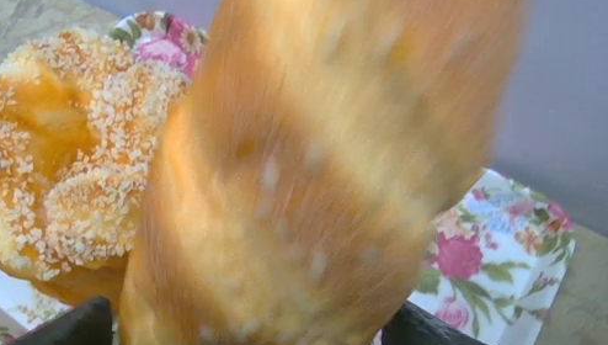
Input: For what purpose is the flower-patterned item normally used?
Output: Holding or serving items
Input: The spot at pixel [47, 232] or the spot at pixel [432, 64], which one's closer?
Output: The spot at pixel [432, 64]
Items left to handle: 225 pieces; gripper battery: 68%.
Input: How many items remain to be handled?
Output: There are 225 pieces left to handle.
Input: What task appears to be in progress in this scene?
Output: Picking up or placing bread
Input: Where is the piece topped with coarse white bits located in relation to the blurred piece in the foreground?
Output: It is to the left of the blurred piece in the foreground.
